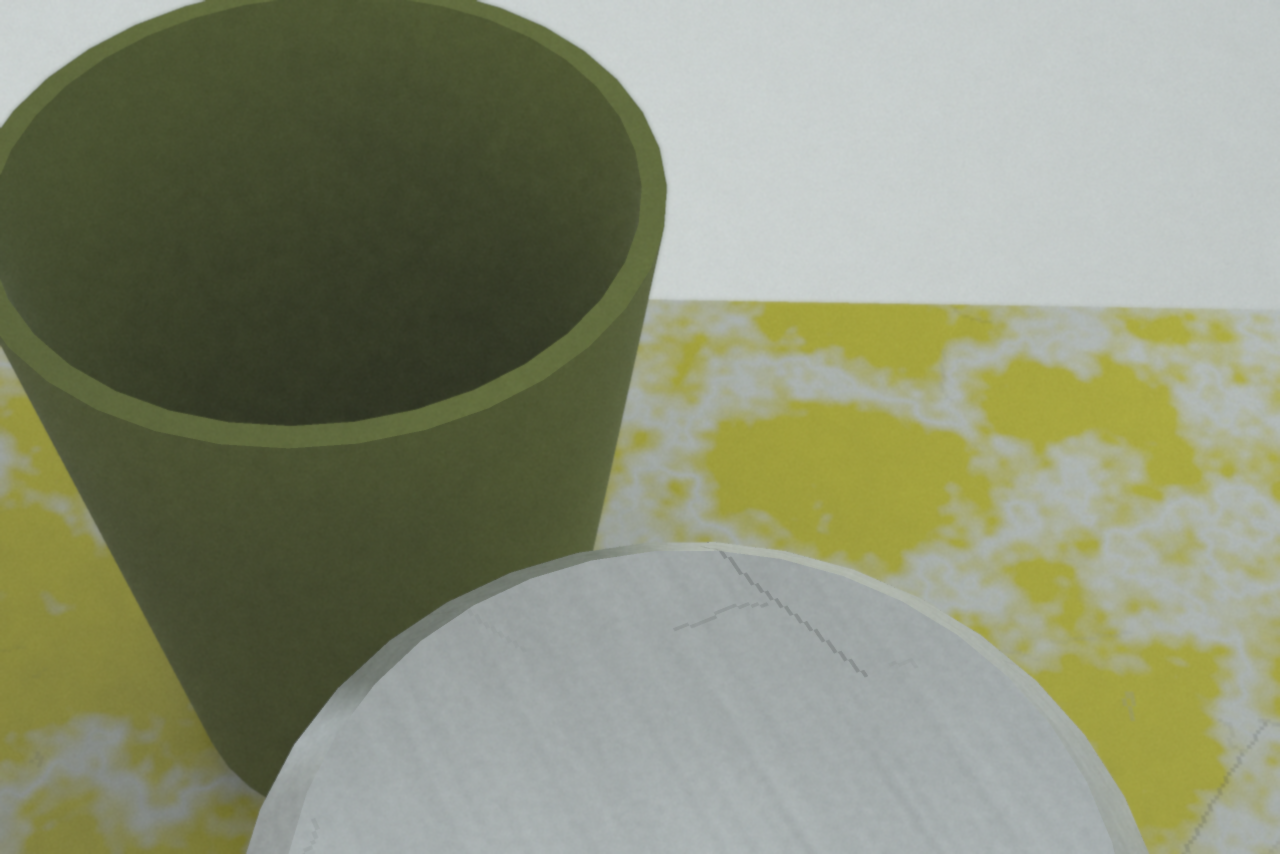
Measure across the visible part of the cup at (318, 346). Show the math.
Physical span: about 7.7 cm
Edge pixels: (72, 478), (662, 164)
Span in pixels = sqrt((662 - 72)^2 + (478 - 164)^2) = 668 px
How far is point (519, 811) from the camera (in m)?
0.133
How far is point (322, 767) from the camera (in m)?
0.135
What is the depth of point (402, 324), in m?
0.275
